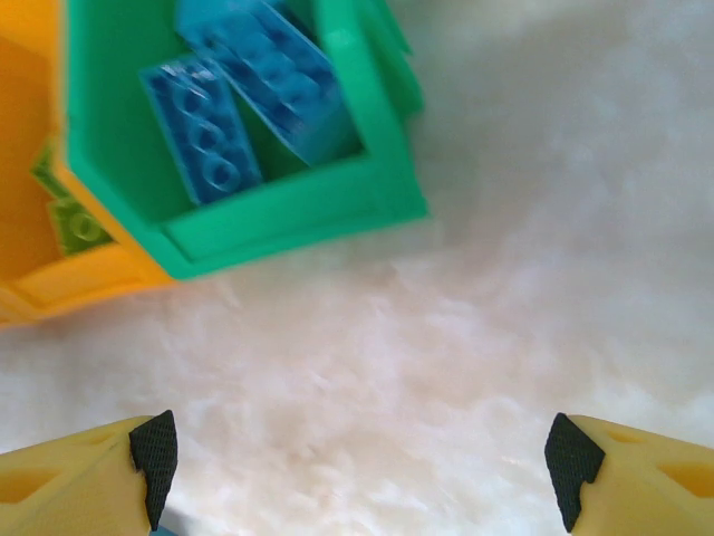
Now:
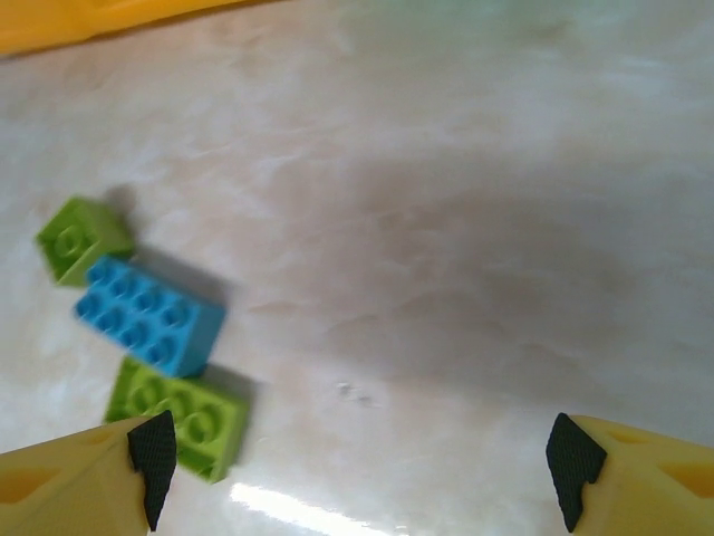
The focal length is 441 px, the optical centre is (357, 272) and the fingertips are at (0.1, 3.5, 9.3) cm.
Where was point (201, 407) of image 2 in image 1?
out of view
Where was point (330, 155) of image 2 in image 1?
[239, 399]
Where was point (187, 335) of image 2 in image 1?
out of view
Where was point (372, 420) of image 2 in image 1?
out of view
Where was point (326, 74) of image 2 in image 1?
[224, 325]
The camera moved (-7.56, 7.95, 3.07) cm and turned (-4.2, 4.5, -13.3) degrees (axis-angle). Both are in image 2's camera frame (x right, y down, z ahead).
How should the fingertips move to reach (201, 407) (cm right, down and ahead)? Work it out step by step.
Same point in image 1: out of view, so can't triangulate
Depth: about 18.1 cm
Right of the camera = (x - centre x) * depth / focal length = (201 - 357) * 18.1 / 441 = -6.4 cm
Down from the camera = (y - centre y) * depth / focal length = (407 - 272) * 18.1 / 441 = 5.5 cm
From the fingertips = (right, down, depth) - fingertips = (-6.4, 5.5, 18.1) - (0.1, 3.5, 9.3) = (-6.5, 2.0, 8.8) cm
Between the fingers? no
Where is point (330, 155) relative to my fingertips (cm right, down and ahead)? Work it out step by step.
Same point in image 1: (239, 399)
Lens distortion: small
With the camera's turn undone = (239, 399) rotated by (4.2, -4.5, 13.3) degrees = (181, 333)
Disparity in y = 333 - 155 = 178 px
Pixels from centre = 333 - 272 = 61 px
Depth = (focal length * move down - pixels from centre * move ahead) / disparity = (441 * 7.95 - 61 * 3.07) / 178 = (3505.95 - 187.27) / 178 = 3318.68 / 178 = 18.6 cm
Right of the camera = (x - centre x) * depth / focal length = (330 - 357) * 18.6 / 441 = -1.1 cm
Down from the camera = (y - centre y) * depth / focal length = (155 - 272) * 18.6 / 441 = -4.9 cm
From the fingertips = (right, down, depth) - fingertips = (-1.1, -4.9, 18.6) - (0.1, 3.5, 9.3) = (-1.2, -8.4, 9.3) cm
Between the fingers? no
